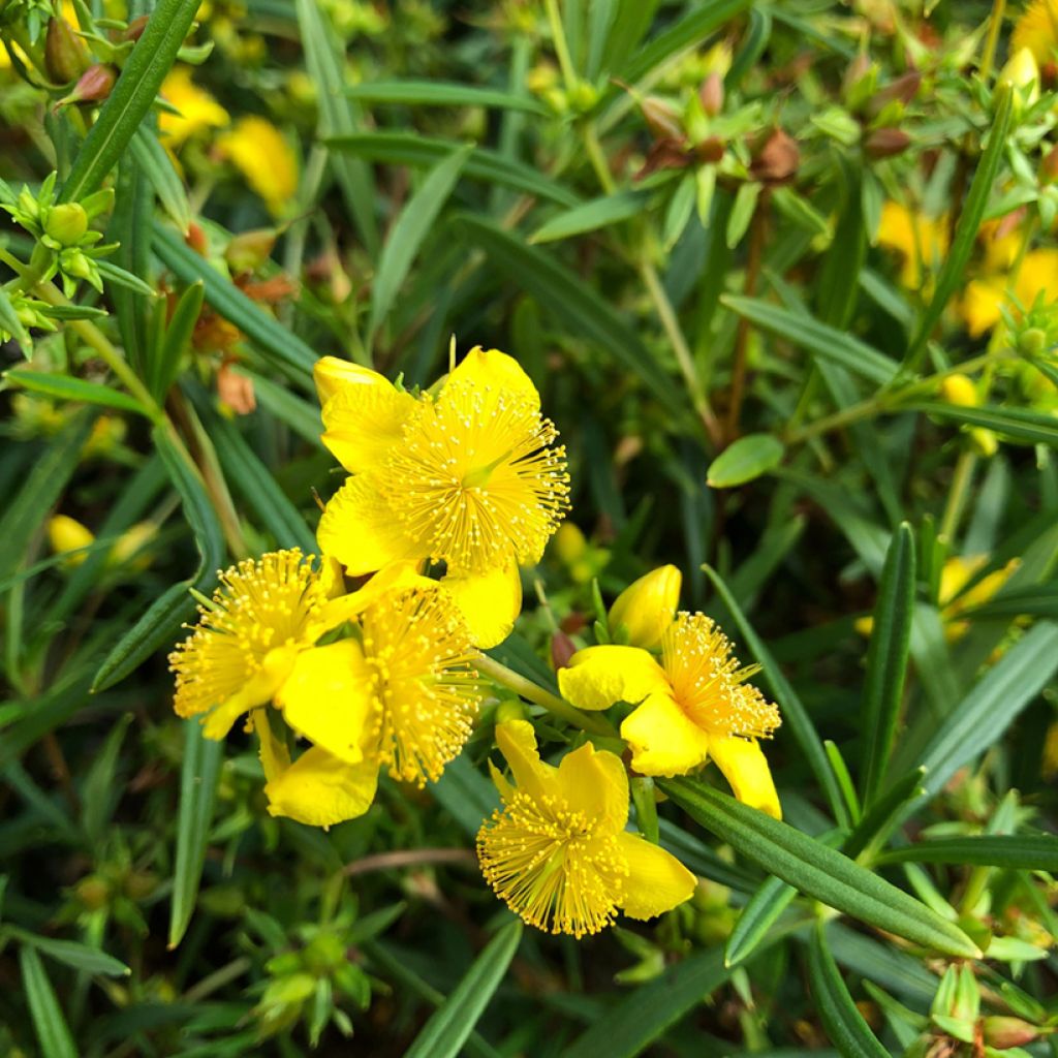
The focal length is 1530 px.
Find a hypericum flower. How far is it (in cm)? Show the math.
Position in the image: (444, 479)
Endpoints: (333, 359), (521, 602)
Apparent size = √((521 − 333)² + (602 − 359)²) = 307 px
True size ≈ 3.7 cm
Distance from the camera = focal length × true size ÷ apparent size = 1530 × 3.7 ÷ 307 = 18.4 cm
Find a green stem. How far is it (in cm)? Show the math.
Position in the image: (541, 696)
Endpoints: (475, 660), (613, 736)
Apparent size = √((613 − 475)² + (736 − 660)²) = 158 px
True size ≈ 1.8 cm
Distance from the camera = focal length × true size ÷ apparent size = 1530 × 1.8 ÷ 158 = 17.4 cm
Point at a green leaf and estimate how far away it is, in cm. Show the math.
Position in the image: (817, 868)
Endpoints: (661, 782), (978, 957)
Apparent size = √((978 − 661)² + (957 − 782)²) = 362 px
True size ≈ 4.1 cm
Distance from the camera = focal length × true size ÷ apparent size = 1530 × 4.1 ÷ 362 = 17.3 cm
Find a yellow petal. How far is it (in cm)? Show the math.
Position in the image: (331, 698)
Endpoints: (324, 647), (339, 758)
Apparent size = √((339 − 324)² + (758 − 647)²) = 112 px
True size ≈ 1.2 cm
Distance from the camera = focal length × true size ÷ apparent size = 1530 × 1.2 ÷ 112 = 16.4 cm
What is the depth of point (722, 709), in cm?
17.8
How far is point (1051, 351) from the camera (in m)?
0.206
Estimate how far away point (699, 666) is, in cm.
18.0
